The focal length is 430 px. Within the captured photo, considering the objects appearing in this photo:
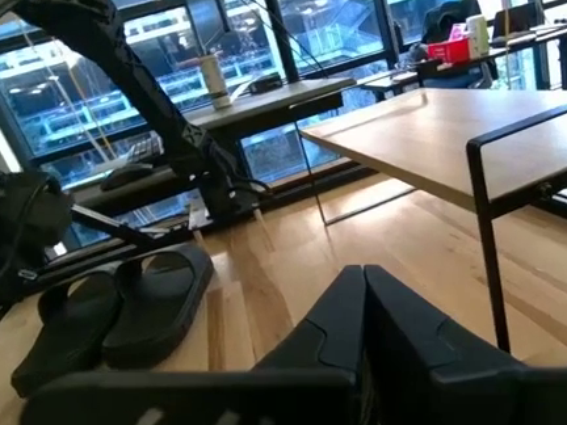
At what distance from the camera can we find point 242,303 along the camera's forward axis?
0.494m

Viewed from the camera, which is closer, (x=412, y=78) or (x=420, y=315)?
(x=420, y=315)

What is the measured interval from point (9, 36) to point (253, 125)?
278.7cm

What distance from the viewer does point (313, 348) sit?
64 millimetres

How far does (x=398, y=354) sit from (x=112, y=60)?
1.985ft

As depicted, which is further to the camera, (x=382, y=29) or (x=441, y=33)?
(x=382, y=29)

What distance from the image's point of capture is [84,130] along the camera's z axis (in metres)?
3.242

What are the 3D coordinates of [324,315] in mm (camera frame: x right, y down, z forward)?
(8, 18, 76)

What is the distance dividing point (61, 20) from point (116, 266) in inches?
11.78

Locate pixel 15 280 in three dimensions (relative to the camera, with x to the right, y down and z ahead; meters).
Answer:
(-0.425, 0.108, 0.722)

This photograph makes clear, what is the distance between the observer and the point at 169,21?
9.896 feet

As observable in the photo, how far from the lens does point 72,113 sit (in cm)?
320.0

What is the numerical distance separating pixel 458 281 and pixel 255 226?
38.0 centimetres

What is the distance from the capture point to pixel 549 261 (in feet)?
1.241

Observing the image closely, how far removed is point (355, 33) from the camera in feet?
11.069

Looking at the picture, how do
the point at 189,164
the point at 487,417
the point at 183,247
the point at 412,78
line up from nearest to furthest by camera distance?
1. the point at 487,417
2. the point at 183,247
3. the point at 189,164
4. the point at 412,78

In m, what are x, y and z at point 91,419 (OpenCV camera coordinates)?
(-0.016, 0.018, 0.038)

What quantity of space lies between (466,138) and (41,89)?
11.293ft

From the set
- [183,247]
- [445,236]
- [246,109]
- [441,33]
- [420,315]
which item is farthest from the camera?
[441,33]

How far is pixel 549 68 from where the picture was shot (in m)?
3.204

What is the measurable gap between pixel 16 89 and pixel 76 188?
2.570 m

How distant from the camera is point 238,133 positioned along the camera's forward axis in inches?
41.28

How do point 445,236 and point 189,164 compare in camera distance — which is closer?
point 445,236
